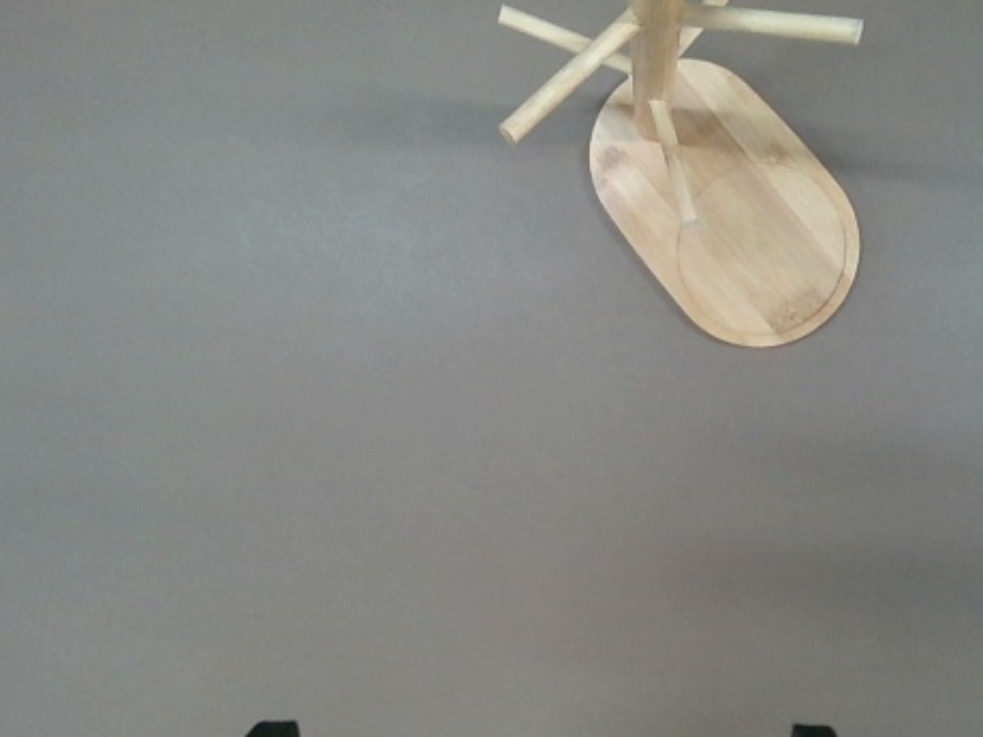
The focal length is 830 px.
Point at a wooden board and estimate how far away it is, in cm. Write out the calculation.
Pixel: (757, 274)
Edge pixels: (648, 265), (799, 139)
Size in the image = sqrt((799 - 648)^2 + (265 - 139)^2) = 197 px
Real size ≈ 13.5 cm
Distance = focal length * real size / size in the image = 830 * 13.5 / 197 = 56.9 cm
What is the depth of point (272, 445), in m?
0.641
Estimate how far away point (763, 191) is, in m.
0.582
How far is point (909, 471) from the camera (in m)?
0.617
